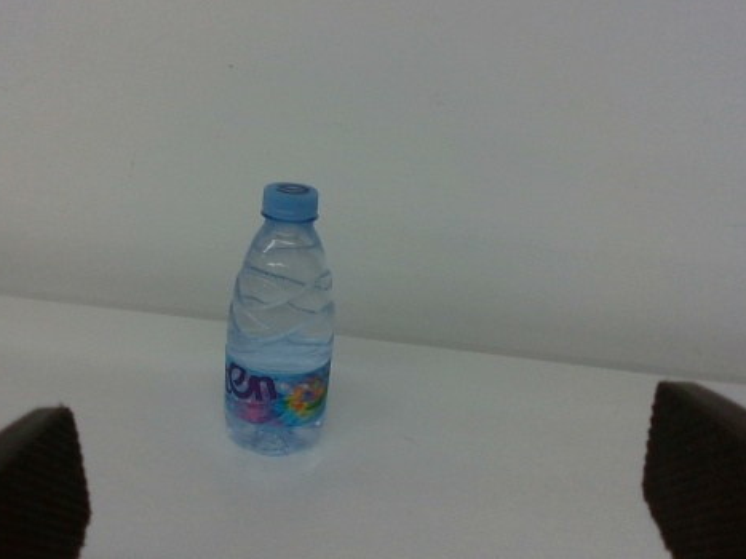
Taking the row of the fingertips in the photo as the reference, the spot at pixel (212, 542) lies below it.
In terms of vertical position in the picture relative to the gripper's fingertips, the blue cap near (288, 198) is further up.
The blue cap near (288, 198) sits 39.4cm from the camera.
